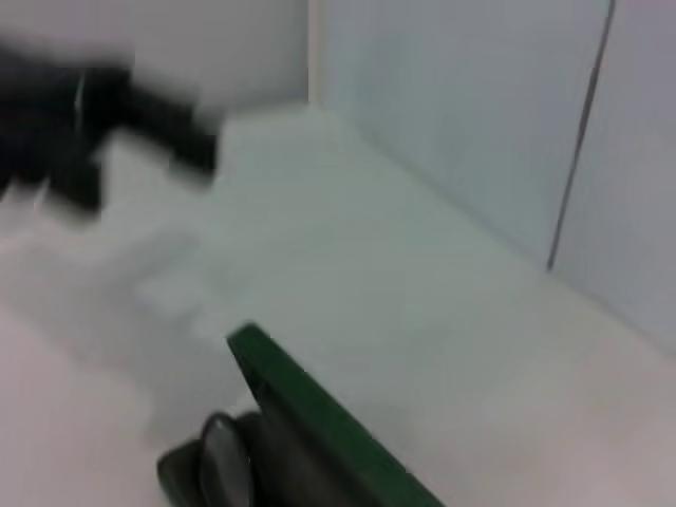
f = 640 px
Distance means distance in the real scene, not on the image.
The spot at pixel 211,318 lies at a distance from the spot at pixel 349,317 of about 0.09 m.
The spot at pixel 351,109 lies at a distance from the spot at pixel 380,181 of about 0.12 m.
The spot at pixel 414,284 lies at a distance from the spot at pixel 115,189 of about 0.28 m.
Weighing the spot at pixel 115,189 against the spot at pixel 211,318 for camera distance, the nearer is the spot at pixel 211,318.
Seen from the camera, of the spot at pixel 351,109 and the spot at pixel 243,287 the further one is the spot at pixel 351,109.
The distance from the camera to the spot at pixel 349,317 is 0.45 m.
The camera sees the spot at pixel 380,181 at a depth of 0.62 m.
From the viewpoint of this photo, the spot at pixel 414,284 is 0.49 m away.
